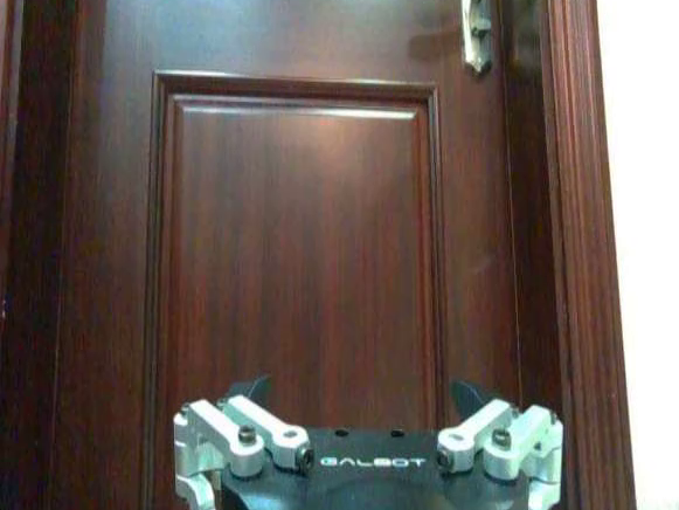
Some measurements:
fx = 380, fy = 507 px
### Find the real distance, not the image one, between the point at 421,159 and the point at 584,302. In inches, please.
10.9

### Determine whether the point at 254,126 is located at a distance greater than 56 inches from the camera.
No

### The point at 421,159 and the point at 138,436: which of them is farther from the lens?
point at 421,159

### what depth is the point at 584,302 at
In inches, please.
19.3

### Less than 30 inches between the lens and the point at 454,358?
Yes

